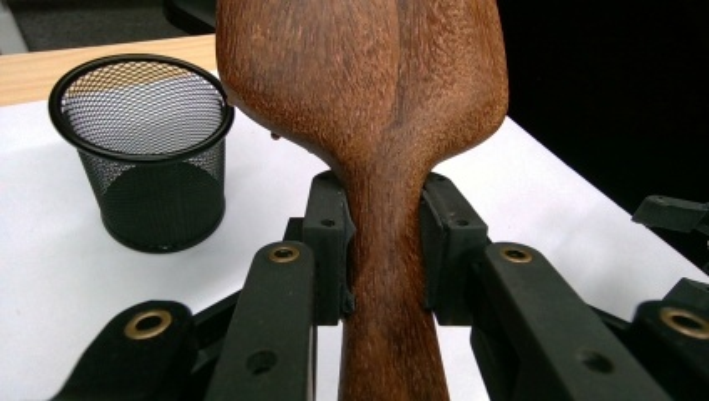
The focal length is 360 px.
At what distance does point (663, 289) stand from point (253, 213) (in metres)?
0.421

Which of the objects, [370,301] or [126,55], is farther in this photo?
[126,55]

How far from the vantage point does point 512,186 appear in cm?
41.2

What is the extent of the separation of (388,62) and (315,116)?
0.021 metres

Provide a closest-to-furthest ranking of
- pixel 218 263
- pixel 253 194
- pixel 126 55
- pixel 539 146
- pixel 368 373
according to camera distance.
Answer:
pixel 368 373
pixel 126 55
pixel 218 263
pixel 253 194
pixel 539 146

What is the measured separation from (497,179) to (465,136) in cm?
34.9

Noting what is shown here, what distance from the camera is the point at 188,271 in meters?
0.248

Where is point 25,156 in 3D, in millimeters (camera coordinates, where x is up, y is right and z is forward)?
(33, -242, 266)

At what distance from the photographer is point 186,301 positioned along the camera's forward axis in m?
0.236

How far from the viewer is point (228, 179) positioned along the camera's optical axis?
0.996 feet

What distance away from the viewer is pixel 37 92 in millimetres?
326

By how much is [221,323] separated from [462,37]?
0.272 feet

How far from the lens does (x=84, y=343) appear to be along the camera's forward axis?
20.5cm

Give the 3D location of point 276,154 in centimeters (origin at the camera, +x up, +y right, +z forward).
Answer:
(4.3, -7.2, 33.7)

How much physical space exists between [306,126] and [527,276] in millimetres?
55

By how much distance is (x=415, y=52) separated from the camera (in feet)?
0.278

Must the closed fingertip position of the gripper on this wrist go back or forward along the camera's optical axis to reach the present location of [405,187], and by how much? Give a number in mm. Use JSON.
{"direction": "back", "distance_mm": 32}

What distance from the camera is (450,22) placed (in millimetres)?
88

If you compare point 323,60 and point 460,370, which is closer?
point 323,60

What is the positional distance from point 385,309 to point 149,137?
0.725 ft

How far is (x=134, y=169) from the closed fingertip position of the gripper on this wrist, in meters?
0.143

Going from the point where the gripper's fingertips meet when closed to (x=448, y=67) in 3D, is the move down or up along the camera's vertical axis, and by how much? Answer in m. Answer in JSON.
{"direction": "up", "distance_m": 0.034}

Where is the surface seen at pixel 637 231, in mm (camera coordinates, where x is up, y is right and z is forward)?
(-36, 337, 427)

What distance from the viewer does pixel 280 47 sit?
0.083m

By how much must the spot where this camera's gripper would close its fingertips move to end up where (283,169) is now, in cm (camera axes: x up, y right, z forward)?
(3.0, -7.4, 21.6)

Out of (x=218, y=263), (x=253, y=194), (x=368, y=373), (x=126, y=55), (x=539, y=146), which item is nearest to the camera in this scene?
(x=368, y=373)
